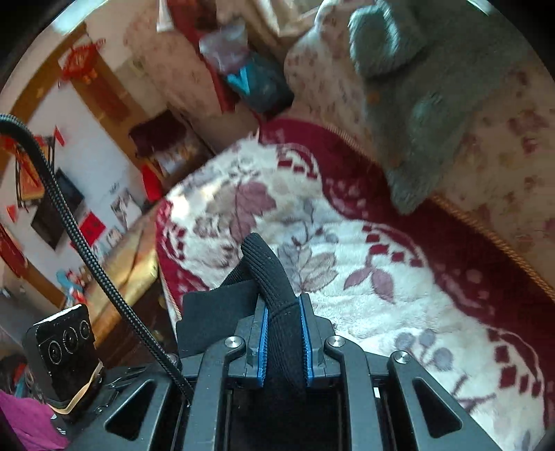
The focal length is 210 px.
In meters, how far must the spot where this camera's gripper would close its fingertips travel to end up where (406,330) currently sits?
0.162

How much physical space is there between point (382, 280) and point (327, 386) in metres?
0.225

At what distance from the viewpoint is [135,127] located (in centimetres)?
99.9

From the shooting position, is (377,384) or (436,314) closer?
(377,384)

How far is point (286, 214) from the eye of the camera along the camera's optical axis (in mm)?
407

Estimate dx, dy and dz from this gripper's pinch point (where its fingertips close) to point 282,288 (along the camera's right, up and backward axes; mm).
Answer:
(0, 14, 17)

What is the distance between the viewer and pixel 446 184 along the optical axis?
235 mm

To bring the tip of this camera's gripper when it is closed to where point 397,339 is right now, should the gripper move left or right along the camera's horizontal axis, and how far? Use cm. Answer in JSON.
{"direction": "right", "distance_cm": 12.6}

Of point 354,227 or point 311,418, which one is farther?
point 354,227

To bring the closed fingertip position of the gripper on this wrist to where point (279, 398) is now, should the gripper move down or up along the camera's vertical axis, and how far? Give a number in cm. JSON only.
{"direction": "down", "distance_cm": 3.1}

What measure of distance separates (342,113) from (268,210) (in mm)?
276

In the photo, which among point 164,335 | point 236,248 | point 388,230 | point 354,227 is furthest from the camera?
point 164,335

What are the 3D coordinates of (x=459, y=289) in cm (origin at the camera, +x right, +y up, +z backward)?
(22.5, -5.5, -19.3)

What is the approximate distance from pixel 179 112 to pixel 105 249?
55.36 inches

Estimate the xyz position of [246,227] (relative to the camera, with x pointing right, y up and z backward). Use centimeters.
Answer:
(-6.5, 3.6, -40.8)

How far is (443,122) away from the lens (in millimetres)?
178

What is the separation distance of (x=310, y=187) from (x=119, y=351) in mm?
924

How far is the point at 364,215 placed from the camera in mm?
363

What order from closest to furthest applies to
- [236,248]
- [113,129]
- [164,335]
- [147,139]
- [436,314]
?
1. [436,314]
2. [236,248]
3. [164,335]
4. [147,139]
5. [113,129]

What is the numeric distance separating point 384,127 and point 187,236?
436 mm

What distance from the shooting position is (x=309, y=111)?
54.7 cm

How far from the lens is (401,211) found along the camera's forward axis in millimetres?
304

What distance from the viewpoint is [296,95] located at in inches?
23.04

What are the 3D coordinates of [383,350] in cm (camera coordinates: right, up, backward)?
(11.0, -11.1, -18.8)

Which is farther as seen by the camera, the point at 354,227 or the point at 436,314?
the point at 354,227

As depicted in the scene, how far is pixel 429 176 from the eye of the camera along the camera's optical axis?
24.1cm

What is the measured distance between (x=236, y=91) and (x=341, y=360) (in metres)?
0.894
